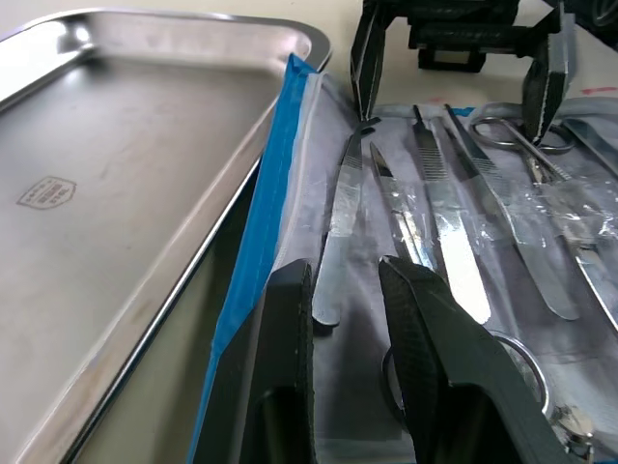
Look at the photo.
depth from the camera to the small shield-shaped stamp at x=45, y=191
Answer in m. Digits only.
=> 0.176
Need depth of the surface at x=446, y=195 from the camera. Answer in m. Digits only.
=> 0.145
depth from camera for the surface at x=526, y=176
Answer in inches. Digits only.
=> 6.1
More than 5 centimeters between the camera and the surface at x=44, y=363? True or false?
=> true
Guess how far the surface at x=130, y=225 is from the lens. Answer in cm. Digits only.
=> 15.9
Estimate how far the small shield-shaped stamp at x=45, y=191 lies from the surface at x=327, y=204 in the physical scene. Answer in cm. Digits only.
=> 13.5
